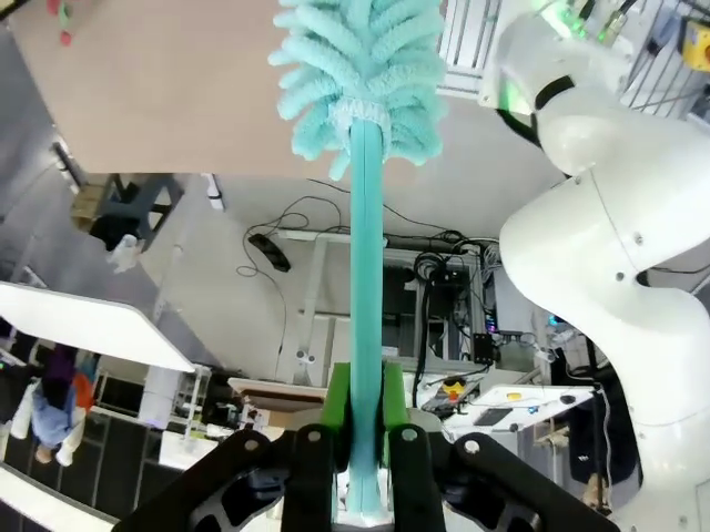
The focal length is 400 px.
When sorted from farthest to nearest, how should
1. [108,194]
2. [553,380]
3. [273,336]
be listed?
[273,336], [553,380], [108,194]

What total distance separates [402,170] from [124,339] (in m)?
1.354

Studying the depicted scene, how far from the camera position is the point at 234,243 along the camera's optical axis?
233.8 centimetres

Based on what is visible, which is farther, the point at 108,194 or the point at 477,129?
the point at 108,194

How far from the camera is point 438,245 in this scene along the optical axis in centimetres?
210.3

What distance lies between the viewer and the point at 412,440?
0.338 ft

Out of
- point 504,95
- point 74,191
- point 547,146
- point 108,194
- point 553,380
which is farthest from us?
point 74,191

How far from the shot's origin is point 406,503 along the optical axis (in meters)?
0.080

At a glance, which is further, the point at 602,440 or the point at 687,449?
the point at 602,440

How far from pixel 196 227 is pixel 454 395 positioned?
5.578 feet

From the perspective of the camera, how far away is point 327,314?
297.7cm

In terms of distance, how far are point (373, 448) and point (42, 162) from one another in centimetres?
264.5

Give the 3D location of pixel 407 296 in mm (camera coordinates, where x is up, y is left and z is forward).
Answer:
(-118, -241, 2034)

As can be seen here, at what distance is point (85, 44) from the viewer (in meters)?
0.394

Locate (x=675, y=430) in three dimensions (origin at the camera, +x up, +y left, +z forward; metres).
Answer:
(-0.152, -0.303, 0.280)

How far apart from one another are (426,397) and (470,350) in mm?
299

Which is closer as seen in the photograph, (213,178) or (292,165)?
(292,165)

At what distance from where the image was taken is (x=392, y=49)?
0.114 metres

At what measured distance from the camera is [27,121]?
5.068ft

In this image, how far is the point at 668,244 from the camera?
26.7 cm

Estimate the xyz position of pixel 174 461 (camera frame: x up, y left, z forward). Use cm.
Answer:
(-233.5, 229.7, 424.9)

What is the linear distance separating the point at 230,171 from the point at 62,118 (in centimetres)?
31.8

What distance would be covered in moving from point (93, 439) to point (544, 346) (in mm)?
7459
